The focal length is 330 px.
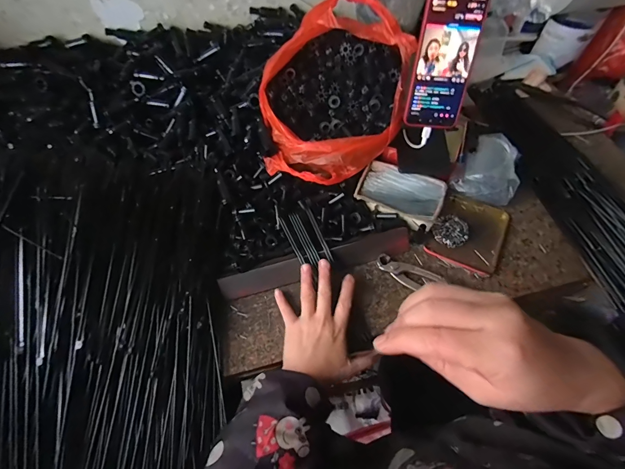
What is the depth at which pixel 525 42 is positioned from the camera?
74.5cm

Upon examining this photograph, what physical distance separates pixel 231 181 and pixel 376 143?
0.754ft

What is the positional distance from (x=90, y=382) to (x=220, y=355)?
5.83 inches

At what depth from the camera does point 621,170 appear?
569 millimetres

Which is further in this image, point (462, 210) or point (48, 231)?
point (462, 210)

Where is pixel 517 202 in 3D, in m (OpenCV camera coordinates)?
(0.330, -0.051, 0.550)

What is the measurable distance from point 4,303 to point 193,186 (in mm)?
268

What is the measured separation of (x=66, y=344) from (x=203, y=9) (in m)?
0.643

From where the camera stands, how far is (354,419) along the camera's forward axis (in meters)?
1.033

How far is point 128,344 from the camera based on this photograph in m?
0.385

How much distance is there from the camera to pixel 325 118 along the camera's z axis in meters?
0.544

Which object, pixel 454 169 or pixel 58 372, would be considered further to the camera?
pixel 454 169

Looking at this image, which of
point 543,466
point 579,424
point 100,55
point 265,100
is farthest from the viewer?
point 100,55

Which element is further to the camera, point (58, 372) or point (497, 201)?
point (497, 201)

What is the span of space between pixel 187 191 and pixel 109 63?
0.342m

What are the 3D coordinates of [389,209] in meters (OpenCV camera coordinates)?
(0.117, -0.038, 0.509)

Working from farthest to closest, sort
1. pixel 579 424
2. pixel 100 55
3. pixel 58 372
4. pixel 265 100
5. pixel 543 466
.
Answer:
pixel 100 55, pixel 265 100, pixel 58 372, pixel 543 466, pixel 579 424

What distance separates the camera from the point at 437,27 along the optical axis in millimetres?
438

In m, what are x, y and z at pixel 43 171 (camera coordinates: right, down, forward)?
(-0.368, -0.085, 0.437)

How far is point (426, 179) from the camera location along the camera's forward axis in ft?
1.750

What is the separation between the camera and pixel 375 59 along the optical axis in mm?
534

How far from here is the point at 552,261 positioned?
0.493 m

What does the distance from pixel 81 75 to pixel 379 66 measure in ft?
1.762
